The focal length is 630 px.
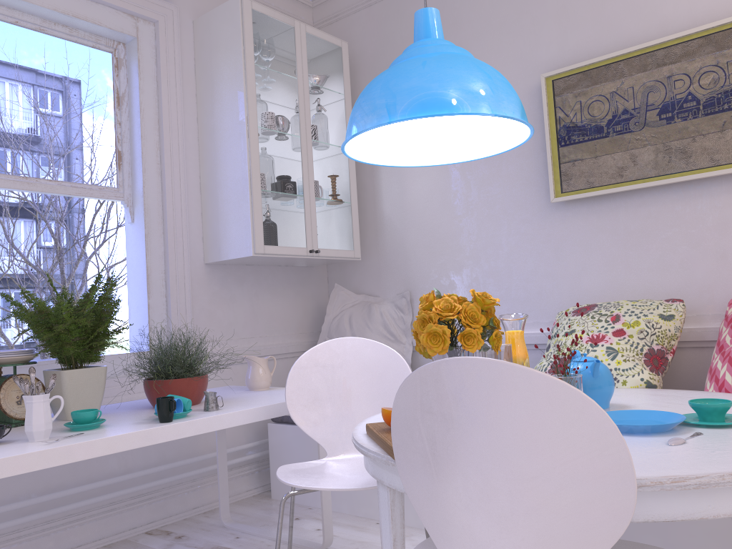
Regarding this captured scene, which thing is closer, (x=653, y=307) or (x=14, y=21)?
(x=653, y=307)

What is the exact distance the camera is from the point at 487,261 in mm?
3321

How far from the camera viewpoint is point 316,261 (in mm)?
3595

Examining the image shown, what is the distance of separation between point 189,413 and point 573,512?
1.53 m

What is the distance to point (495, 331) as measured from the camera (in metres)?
1.56

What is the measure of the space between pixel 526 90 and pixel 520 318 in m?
1.82

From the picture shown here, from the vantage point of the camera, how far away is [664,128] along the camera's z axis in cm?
272

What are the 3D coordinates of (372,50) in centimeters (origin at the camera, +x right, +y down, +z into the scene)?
(4, -135, 383)

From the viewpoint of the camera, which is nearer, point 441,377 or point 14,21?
point 441,377

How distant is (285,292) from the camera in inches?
148

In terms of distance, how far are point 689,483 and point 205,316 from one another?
105 inches

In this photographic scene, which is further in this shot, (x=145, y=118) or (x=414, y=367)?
(x=414, y=367)

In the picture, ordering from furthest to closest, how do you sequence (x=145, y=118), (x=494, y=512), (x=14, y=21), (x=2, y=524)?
(x=145, y=118) > (x=14, y=21) > (x=2, y=524) > (x=494, y=512)

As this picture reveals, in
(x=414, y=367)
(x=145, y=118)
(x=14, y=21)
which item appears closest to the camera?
(x=14, y=21)

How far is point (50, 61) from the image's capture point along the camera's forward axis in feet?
9.63

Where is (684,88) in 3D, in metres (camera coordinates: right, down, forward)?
(1.34, -0.78, 2.67)

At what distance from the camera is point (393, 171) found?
12.2ft

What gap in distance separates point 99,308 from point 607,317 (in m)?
1.98

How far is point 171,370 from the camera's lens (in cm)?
234

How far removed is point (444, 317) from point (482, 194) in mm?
1898

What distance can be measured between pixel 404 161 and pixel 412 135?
92mm

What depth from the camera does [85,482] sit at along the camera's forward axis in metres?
2.74

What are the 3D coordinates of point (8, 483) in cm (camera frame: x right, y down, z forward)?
(-141, 83, 251)
